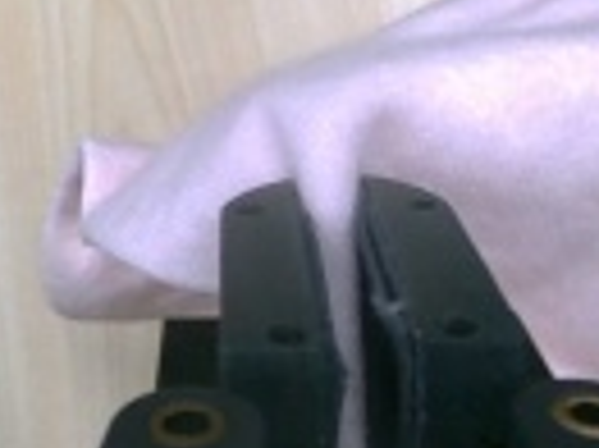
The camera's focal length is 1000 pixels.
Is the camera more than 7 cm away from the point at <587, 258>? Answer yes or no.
yes
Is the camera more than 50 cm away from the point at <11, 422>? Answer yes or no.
no
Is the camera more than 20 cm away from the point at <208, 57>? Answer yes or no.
yes
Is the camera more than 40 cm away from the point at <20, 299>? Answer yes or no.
no
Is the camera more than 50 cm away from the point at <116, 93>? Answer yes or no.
no
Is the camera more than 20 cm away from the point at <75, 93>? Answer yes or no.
yes
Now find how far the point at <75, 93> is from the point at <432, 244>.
Roughly 17.2 cm.
